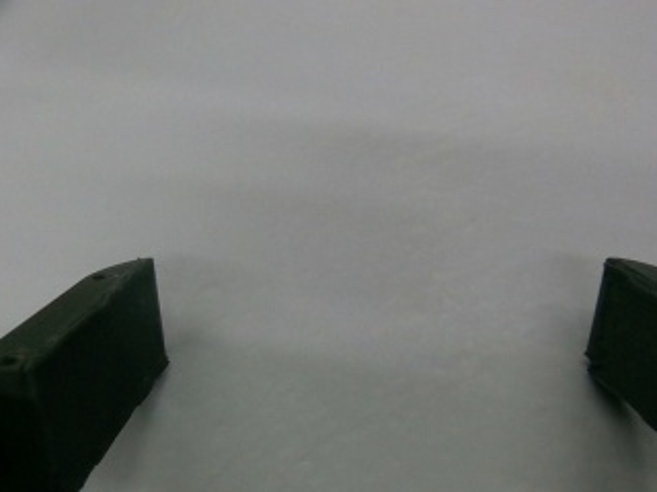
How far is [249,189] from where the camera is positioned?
0.109m

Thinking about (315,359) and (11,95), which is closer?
(315,359)

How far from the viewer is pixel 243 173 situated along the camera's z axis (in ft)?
0.375

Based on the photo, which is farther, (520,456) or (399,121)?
(399,121)

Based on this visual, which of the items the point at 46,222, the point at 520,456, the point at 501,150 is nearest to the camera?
the point at 520,456

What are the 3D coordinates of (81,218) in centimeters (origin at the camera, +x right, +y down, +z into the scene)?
(-5.8, -0.6, 10.5)

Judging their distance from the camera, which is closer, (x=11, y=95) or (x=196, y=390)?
(x=196, y=390)

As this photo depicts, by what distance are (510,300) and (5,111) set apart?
0.505 feet

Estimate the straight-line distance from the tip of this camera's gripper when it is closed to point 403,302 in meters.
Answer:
0.019

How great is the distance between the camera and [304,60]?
145mm

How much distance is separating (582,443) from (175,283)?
0.087 m

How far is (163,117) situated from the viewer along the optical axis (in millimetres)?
136

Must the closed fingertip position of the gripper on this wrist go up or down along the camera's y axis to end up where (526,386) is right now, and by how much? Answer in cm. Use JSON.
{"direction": "down", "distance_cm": 2.1}

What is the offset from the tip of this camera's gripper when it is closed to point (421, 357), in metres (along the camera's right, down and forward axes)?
(0.008, 0.016, -0.022)

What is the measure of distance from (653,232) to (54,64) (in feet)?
0.589

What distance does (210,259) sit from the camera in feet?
0.327

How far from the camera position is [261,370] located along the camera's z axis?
9.0 centimetres

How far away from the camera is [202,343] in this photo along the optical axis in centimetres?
9.2

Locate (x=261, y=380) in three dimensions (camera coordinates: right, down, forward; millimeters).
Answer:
(-13, 27, 89)

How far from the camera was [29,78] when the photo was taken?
0.143m

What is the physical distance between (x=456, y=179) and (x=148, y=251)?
0.083 m

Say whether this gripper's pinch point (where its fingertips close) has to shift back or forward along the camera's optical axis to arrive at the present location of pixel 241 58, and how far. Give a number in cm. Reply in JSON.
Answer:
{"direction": "forward", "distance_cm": 3.4}

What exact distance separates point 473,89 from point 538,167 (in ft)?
0.131

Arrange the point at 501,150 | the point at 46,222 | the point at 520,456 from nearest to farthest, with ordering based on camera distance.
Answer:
the point at 520,456, the point at 46,222, the point at 501,150

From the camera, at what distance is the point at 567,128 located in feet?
0.436

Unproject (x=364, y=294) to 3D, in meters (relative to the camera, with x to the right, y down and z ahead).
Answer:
(0.008, 0.010, 0.096)

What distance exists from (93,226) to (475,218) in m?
0.088
